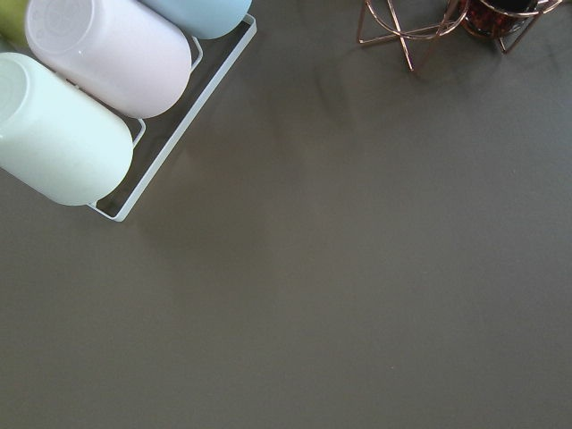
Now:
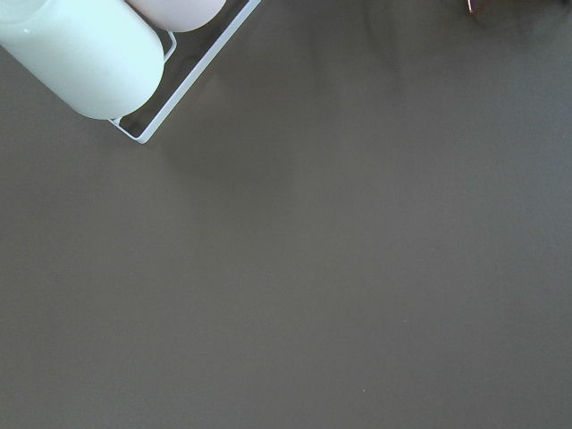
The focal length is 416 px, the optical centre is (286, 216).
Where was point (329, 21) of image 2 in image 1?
[285, 91]
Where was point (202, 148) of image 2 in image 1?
[178, 220]
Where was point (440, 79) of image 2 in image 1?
[393, 132]
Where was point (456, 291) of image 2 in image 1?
[438, 331]
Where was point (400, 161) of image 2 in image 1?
[367, 211]
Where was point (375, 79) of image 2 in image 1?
[334, 139]
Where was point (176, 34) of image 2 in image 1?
[145, 119]
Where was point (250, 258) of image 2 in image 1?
[234, 322]
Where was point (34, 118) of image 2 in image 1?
[13, 209]
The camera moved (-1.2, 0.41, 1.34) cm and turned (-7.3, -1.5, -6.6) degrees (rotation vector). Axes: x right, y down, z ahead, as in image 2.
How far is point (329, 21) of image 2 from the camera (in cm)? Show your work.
Same point in image 1: (285, 91)
Lens distortion: small
With the camera's turn undone = (285, 91) rotated by (7.3, 1.5, 6.6) degrees = (314, 32)
Shift in x = 314 - 329 = -15 px
Pixels from centre = 314 - 286 = 28 px
Depth = (focal length * move right - pixels from centre * move ahead) / shift = (416 * (-1.2) - 28 * 1.34) / (-15) = (-499.2 - 37.52) / (-15) = -536.72 / (-15) = 35.8 cm
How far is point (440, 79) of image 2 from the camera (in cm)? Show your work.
Same point in image 1: (393, 132)
Lens distortion: small
With the camera's turn undone = (393, 132) rotated by (7.3, 1.5, 6.6) degrees = (421, 89)
Shift in x = 421 - 440 = -19 px
Pixels from centre = 421 - 286 = 135 px
Depth = (focal length * move right - pixels from centre * move ahead) / shift = (416 * (-1.2) - 135 * 1.34) / (-19) = (-499.2 - 180.9) / (-19) = -680.1 / (-19) = 35.8 cm
